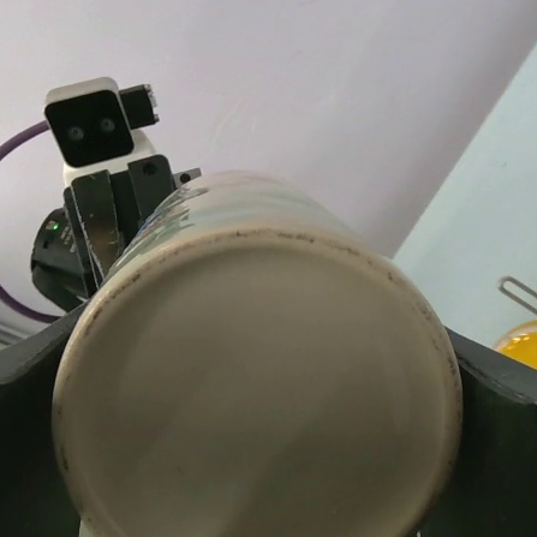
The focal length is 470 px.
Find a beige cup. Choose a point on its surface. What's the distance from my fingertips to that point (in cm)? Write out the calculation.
Where the fingertips would meet: pixel (249, 304), depth ≈ 14.9 cm
Beige cup: pixel (260, 386), depth ≈ 8.5 cm
Ahead = object depth - fingertip depth = 8.5 - 14.9 = -6.4 cm
Right of the fingertips ≈ 0.3 cm
Down from the fingertips ≈ 0.7 cm
Total distance = sqrt(ahead^2 + right^2 + down^2) = sqrt((-6.4)^2 + 0.3^2 + 0.7^2) = 6.4 cm
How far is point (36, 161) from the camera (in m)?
0.72
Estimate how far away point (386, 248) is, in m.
0.82
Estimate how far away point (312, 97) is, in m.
0.72
